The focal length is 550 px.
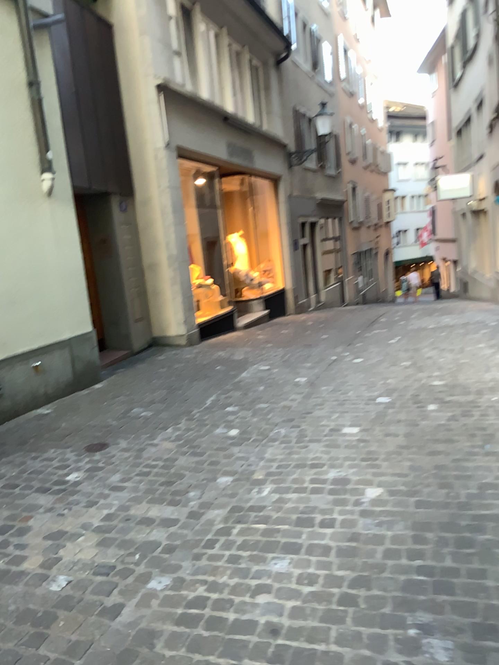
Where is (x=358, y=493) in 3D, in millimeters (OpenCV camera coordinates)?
(558, 851, 2803)

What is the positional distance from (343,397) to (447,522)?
2.13 m

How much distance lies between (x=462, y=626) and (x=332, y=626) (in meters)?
0.42

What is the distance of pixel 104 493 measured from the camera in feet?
10.2

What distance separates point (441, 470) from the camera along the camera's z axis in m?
2.95

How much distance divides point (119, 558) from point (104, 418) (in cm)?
211

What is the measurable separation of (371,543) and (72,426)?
8.89ft

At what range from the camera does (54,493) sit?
314cm

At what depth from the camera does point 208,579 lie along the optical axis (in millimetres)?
2227

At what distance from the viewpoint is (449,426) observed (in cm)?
359

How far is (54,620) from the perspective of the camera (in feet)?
6.77

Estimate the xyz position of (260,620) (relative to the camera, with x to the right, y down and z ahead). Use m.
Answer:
(0.04, 1.04, 1.95)

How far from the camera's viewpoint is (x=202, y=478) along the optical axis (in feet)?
10.6

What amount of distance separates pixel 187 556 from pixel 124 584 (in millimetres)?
291

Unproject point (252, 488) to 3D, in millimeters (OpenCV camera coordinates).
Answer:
(21, 892, 3029)

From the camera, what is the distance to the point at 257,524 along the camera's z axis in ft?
8.59

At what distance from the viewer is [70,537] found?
8.66 feet
